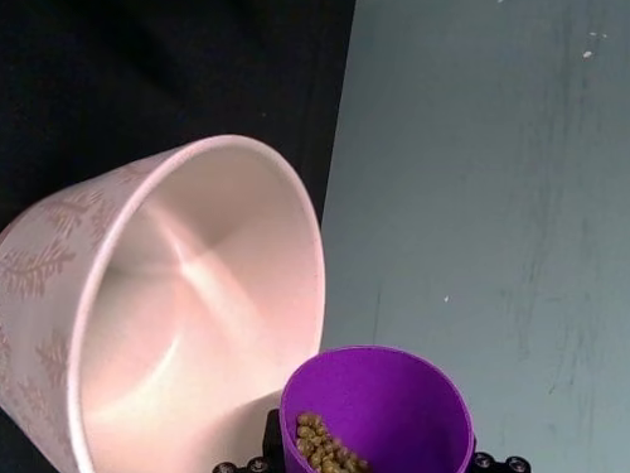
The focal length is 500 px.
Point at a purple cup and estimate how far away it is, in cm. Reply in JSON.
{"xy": [396, 410], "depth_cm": 15.9}
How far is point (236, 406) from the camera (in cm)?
21.5
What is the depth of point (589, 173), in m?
0.591
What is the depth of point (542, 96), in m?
0.628
